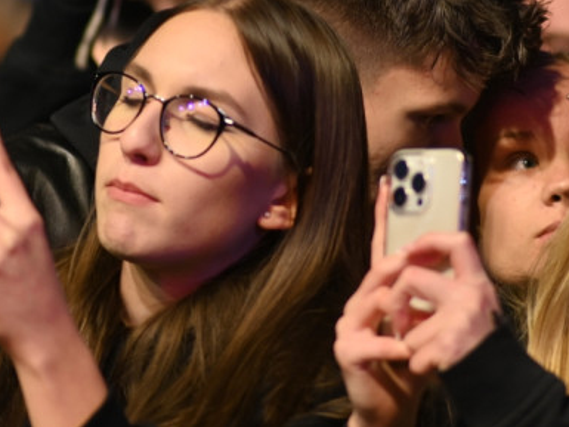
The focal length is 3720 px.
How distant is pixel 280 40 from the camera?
5.10 metres

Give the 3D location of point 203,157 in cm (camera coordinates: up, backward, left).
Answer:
(7, -490, 11)

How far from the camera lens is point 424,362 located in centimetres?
417

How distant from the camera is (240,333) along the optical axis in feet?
15.8

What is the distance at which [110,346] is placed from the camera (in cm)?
504

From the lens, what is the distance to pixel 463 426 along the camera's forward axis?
16.6ft

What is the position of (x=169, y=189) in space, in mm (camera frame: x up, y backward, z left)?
(31, -4868, 151)

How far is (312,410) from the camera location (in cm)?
473

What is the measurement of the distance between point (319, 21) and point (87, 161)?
98cm

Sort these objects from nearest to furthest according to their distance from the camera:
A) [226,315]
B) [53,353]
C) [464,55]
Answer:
1. [53,353]
2. [226,315]
3. [464,55]

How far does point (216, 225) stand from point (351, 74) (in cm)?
39

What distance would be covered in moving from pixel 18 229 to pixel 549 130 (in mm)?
2225

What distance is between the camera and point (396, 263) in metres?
4.18

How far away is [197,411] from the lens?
4.72 meters

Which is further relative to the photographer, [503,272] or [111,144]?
[503,272]

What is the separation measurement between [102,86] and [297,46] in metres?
0.29

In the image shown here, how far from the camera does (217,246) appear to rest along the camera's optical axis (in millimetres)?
4987

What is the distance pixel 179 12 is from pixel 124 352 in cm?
56

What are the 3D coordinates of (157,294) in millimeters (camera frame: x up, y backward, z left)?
(-111, -5090, 174)

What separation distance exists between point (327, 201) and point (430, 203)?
716 millimetres

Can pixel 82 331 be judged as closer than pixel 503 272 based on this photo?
Yes

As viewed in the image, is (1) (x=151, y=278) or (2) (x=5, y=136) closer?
(1) (x=151, y=278)

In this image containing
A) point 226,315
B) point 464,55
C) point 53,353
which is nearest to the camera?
point 53,353
